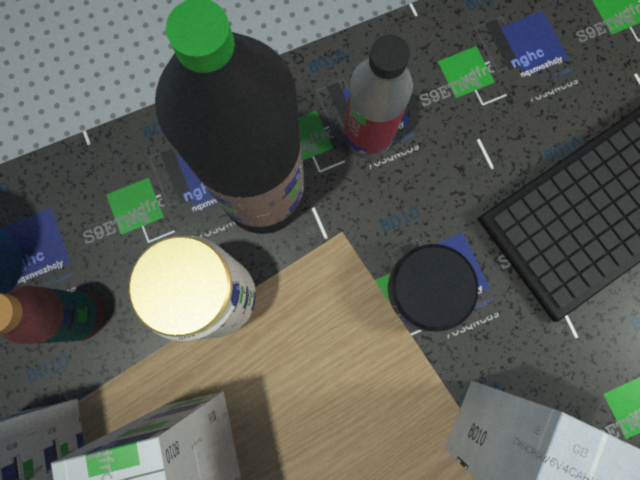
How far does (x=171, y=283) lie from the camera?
38.8cm

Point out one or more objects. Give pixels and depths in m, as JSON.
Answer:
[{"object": "can", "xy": [433, 288], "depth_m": 0.501}]

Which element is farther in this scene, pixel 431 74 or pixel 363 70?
pixel 431 74

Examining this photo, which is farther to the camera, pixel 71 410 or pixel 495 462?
pixel 71 410

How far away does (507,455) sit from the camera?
0.374 metres

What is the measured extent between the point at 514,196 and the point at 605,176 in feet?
0.319

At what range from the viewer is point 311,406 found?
1.695 ft

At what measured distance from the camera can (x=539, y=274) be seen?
1.718ft

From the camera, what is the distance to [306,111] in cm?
56.8

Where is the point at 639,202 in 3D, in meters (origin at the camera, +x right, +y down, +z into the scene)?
(0.329, -0.039, 0.537)

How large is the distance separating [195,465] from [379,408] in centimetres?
21.1

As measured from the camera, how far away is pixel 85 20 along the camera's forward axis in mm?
1556

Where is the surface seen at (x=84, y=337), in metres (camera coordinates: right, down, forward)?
(-0.230, 0.095, 0.510)

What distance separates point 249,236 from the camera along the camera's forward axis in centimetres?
54.5

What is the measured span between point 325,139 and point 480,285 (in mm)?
225

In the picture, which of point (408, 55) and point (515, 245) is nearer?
point (408, 55)

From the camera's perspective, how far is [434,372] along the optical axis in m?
0.523

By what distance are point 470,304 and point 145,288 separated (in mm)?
297
